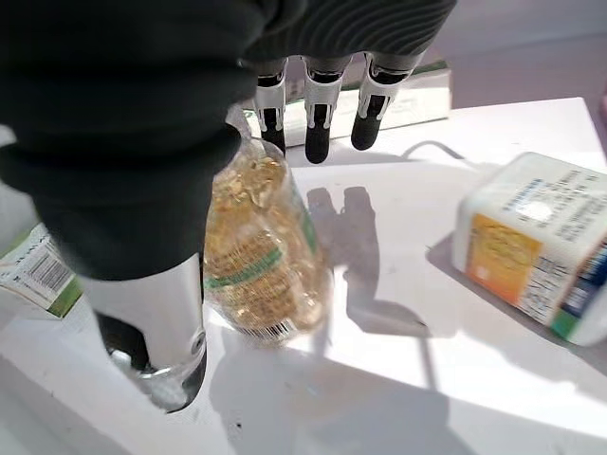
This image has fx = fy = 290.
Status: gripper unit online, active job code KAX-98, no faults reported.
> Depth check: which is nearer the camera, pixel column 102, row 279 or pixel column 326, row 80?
Pixel column 102, row 279 is the nearer one.
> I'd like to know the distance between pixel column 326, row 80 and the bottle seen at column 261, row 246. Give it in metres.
Around 0.070 meters, point to point.
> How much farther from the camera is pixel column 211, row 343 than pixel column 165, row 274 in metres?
0.077 meters behind.
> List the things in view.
Robot fingers, a clear container with golden contents, a white container with a colourful label, white and green cartons, and a white surface.
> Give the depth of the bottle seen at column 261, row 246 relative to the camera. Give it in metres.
I'd estimate 0.101 meters.
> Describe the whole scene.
A robot hand with black and silver fingers reaches over a white surface in bright light. Near its fingers is a clear container of golden contents, with a white container with a colourful label to the right and cartons at the left and back. The hand and objects cast shadows across the surface.
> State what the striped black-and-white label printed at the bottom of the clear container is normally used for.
Scanning to identify the product
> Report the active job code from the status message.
KAX-98
